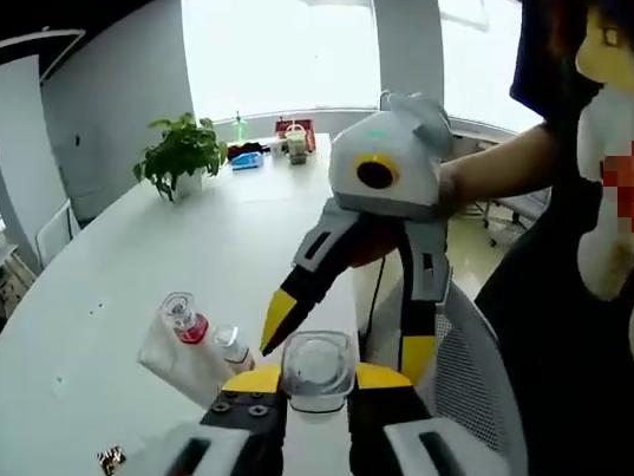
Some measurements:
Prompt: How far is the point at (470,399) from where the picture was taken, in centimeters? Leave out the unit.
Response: 17.7

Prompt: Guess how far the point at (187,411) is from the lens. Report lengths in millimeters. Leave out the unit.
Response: 262

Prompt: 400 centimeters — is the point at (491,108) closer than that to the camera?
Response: Yes.

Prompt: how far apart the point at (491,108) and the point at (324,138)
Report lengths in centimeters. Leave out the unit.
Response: 202.6

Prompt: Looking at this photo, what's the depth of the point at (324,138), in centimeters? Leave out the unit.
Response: 164.6

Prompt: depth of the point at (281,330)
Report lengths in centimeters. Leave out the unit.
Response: 16.7

